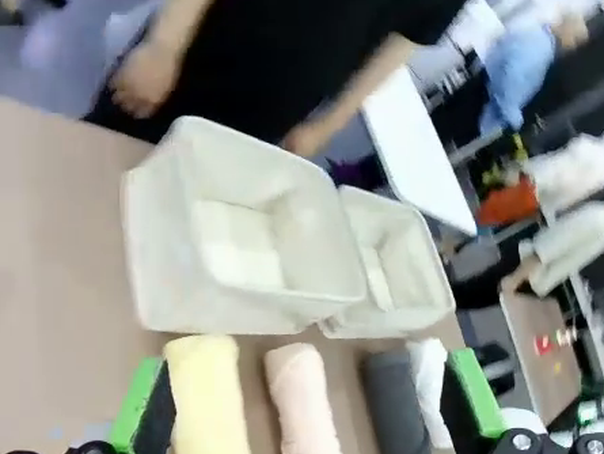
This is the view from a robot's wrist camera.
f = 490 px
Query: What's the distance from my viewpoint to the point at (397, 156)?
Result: 1.414 meters
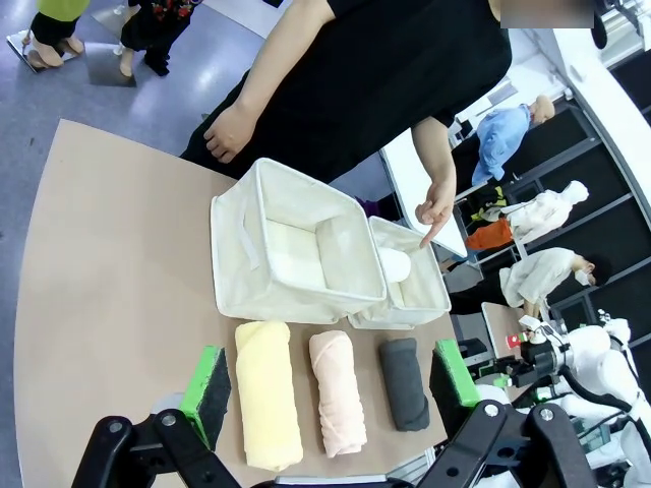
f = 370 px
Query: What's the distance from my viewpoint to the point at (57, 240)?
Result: 0.388 meters
